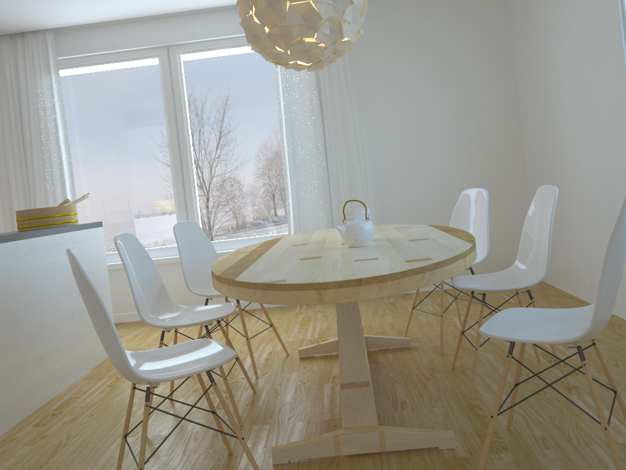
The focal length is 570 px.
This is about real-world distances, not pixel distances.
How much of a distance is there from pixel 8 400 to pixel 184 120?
116 inches

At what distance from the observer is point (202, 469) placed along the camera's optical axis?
221cm

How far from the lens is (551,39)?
4014 mm

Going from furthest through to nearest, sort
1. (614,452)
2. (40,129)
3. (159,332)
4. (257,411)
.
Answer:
(40,129) → (159,332) → (257,411) → (614,452)

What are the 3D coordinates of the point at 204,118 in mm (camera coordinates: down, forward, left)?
(-1071, 5150, 1001)

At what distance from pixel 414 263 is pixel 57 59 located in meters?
4.55

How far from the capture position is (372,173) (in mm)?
5024

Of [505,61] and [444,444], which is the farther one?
[505,61]

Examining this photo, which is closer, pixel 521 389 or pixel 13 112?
pixel 521 389

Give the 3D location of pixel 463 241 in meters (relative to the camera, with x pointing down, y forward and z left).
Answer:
(0.03, 2.30, -0.61)

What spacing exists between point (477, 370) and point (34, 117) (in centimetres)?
433

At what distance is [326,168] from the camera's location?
4.94 m

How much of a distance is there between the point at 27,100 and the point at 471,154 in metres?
4.02

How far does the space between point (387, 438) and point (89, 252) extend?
8.47ft

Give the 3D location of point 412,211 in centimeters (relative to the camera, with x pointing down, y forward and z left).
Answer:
(-21, 504, -88)

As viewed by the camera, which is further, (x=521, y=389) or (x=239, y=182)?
(x=239, y=182)

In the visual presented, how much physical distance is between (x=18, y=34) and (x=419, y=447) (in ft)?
16.2

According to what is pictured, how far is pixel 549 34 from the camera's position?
13.3 ft

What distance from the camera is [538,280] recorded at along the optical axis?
8.28 ft

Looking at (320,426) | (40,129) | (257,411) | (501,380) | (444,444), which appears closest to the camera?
(501,380)

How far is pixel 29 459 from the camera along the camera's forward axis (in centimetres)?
248

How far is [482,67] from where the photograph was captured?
4.90 m

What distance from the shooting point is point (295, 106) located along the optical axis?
4.93 metres
